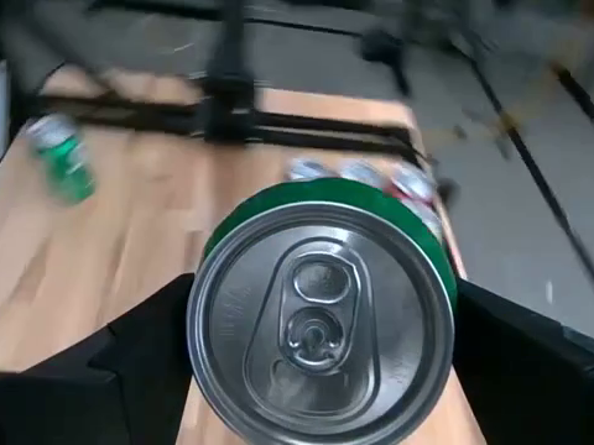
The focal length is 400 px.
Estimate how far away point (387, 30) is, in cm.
291.8
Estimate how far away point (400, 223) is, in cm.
8.4
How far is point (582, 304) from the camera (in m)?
1.72
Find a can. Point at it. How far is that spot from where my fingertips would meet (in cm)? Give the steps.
Where the fingertips would meet: pixel (330, 291), depth ≈ 10.9 cm
Can: pixel (321, 322), depth ≈ 8.5 cm
Ahead = object depth − fingertip depth = 8.5 − 10.9 = -2.4 cm
Right of the fingertips ≈ -0.4 cm
Down from the fingertips ≈ 0.3 cm
Total distance = √(ahead² + right² + down²) = √((-2.4)² + (-0.4)² + 0.3²) = 2.5 cm
